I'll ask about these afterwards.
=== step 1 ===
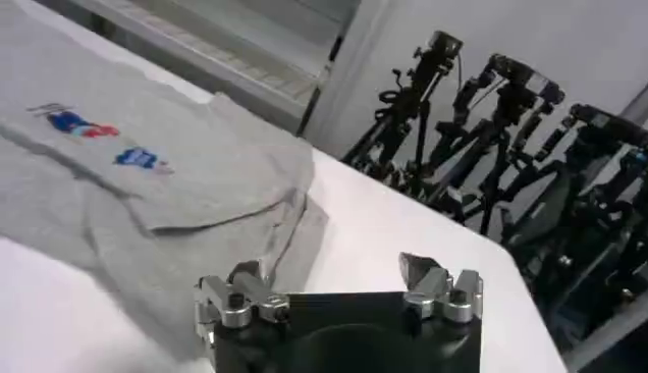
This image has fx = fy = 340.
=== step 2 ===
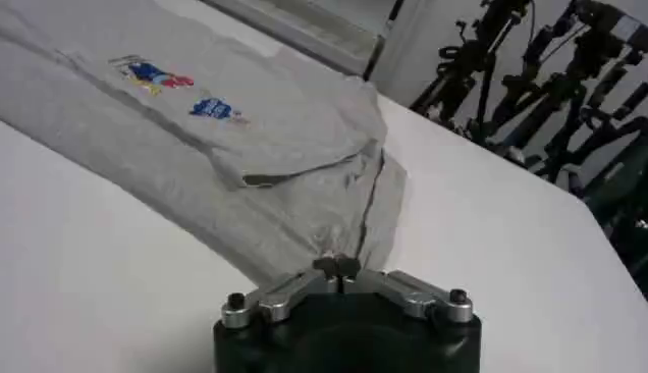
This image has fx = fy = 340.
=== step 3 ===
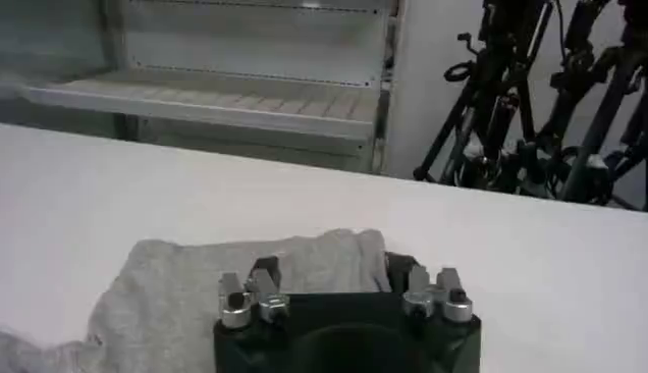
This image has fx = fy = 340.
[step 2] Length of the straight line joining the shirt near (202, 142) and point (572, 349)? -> ~37.0 cm.
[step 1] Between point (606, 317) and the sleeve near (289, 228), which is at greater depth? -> Point (606, 317).
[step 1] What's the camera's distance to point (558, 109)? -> ~131.6 cm.
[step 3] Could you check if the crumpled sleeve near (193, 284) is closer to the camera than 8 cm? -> No.
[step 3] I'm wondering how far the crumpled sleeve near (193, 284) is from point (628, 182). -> ~134.7 cm.
